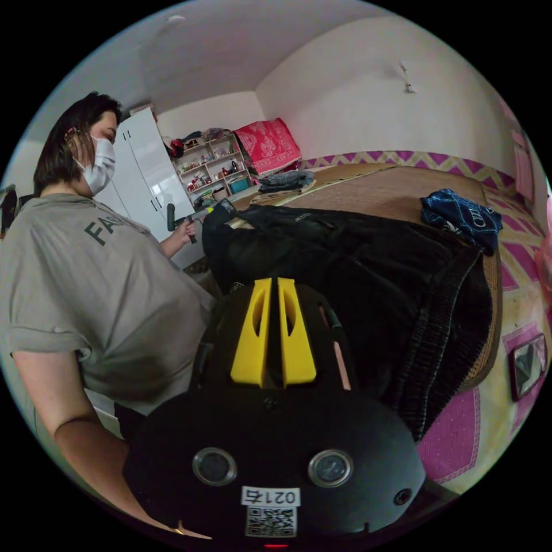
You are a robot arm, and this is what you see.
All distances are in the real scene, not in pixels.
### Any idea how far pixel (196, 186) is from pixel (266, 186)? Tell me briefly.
Around 2.67 m.

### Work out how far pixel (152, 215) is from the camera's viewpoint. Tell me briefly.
I'd estimate 2.24 m.

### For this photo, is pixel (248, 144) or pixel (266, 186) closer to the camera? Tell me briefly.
Pixel (266, 186).

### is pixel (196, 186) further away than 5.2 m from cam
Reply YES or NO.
NO

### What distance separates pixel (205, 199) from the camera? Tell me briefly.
Looks like 3.07 m.

